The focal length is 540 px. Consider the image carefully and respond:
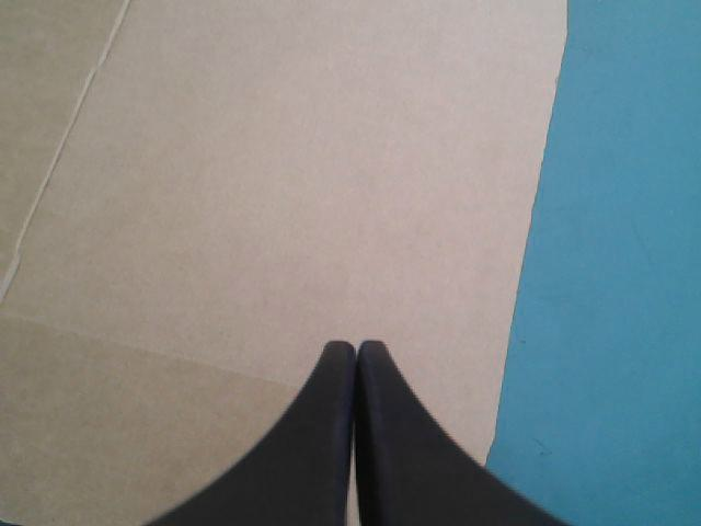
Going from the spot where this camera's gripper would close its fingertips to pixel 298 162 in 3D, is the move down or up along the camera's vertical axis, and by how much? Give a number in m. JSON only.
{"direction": "up", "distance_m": 0.079}

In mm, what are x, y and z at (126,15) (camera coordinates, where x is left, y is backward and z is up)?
(141, -346, 140)

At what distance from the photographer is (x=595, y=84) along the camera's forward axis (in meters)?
0.374

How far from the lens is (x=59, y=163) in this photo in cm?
32.1

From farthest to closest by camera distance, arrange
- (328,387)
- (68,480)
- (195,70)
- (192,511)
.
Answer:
(195,70)
(68,480)
(328,387)
(192,511)

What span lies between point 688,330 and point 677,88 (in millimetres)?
168

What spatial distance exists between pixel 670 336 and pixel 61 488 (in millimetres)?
361

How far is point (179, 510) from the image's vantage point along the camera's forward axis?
6.1 centimetres

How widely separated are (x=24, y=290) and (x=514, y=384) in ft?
0.933

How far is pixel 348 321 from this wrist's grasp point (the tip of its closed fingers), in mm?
198

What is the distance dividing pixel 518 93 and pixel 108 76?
0.864 feet

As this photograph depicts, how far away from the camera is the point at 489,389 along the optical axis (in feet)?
1.051

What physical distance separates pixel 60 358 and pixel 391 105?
0.807 ft

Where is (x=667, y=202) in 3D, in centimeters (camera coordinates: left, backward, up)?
(-21.1, -36.1, 2.3)

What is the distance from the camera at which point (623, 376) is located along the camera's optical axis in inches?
13.05

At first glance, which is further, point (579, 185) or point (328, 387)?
point (579, 185)

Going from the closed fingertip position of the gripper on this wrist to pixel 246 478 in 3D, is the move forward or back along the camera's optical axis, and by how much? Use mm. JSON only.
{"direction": "back", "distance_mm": 53}

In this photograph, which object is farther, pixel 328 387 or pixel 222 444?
pixel 222 444

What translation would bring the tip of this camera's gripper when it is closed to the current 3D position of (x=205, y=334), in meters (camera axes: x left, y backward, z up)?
(0.083, -0.186, -0.023)

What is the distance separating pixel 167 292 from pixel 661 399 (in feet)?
0.989

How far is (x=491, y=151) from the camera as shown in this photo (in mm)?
354

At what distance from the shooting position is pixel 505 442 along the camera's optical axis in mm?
314

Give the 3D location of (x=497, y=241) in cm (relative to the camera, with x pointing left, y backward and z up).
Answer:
(-9.4, -34.1, -0.3)

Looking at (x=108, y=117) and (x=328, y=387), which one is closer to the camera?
(x=328, y=387)

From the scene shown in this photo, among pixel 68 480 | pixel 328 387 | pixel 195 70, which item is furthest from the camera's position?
pixel 195 70

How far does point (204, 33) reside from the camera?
0.350m

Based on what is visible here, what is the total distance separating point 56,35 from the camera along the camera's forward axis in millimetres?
338
